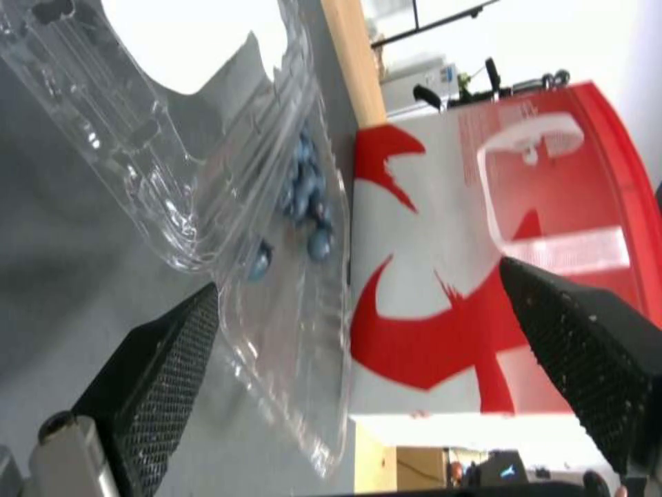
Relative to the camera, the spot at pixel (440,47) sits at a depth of 277cm.
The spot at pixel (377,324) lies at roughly 35cm from the camera.
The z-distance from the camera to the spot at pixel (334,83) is 39cm.
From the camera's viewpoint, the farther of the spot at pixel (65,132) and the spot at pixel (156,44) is the spot at pixel (156,44).
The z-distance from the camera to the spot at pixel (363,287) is 38cm.
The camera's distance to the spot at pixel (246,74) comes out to 22cm.
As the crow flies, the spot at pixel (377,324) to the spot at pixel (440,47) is 290cm.
